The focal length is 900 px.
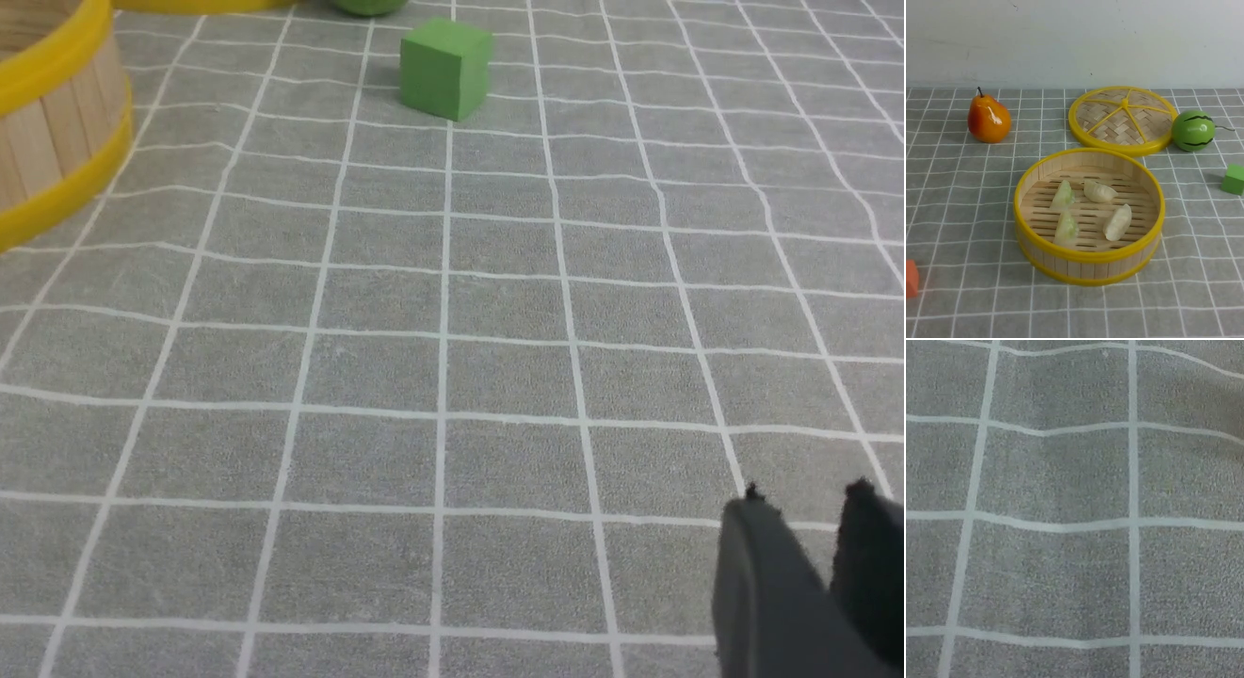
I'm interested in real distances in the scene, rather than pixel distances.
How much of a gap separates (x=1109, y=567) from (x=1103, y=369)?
8.3 cm

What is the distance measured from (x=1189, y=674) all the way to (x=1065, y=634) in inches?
1.34

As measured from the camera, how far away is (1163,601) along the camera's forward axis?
0.800ft

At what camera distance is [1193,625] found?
0.239m

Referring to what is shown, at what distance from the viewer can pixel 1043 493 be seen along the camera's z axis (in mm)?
272

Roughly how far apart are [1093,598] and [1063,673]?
0.025 metres

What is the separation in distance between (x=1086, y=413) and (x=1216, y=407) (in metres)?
0.044

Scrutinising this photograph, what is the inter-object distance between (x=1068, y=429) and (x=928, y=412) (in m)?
0.044

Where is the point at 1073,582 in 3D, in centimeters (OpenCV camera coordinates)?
(0.0, 2.0, 25.1)

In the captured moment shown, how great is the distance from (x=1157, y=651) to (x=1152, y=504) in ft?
0.165

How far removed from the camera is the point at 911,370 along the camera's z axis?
0.985 ft

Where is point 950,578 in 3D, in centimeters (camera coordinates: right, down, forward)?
(-3.3, 1.8, 24.4)

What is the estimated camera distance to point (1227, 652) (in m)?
0.236

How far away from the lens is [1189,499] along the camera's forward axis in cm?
27.0

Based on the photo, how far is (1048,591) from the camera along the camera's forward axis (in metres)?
0.248

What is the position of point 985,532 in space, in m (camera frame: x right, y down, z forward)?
(-0.025, 0.007, 0.256)

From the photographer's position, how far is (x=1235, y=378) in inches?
12.28

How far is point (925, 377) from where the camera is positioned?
29.9 cm
